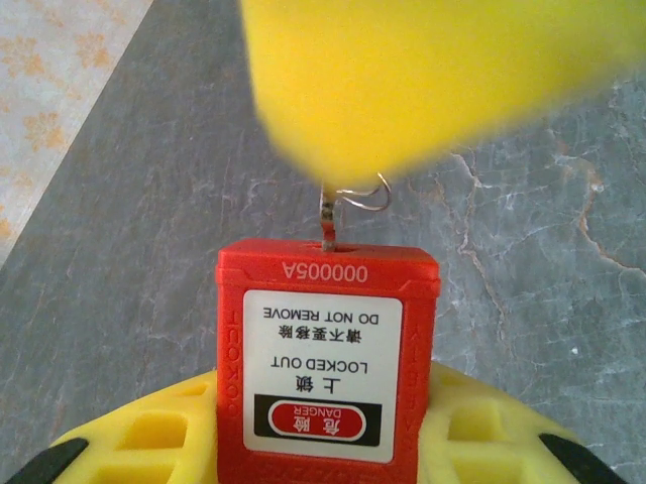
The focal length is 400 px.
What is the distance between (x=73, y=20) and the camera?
1.808ft

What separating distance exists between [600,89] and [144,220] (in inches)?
15.84

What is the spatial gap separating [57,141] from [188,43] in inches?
9.06

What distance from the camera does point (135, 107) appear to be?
1.711 feet

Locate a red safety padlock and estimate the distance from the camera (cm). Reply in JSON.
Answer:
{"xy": [328, 353], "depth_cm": 6.7}

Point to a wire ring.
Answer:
[363,193]

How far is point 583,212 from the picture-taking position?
0.227m

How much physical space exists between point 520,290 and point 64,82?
62.5 centimetres

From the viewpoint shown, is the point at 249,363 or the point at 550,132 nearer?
the point at 249,363

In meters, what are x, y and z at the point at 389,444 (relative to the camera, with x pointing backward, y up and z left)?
(-0.068, -0.035, -0.012)

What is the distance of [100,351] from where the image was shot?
14.28 inches

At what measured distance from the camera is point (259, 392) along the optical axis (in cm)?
6.9

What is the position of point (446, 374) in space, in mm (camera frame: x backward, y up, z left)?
(-84, -28, -27)

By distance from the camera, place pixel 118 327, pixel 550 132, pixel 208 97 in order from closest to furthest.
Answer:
pixel 550 132
pixel 118 327
pixel 208 97

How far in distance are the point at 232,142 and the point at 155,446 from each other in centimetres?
35.9

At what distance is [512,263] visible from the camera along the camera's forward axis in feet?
0.765

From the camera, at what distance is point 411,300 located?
65mm

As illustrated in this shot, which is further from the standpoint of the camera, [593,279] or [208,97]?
[208,97]

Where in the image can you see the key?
(328, 216)

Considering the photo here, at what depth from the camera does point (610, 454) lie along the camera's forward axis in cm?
18.1
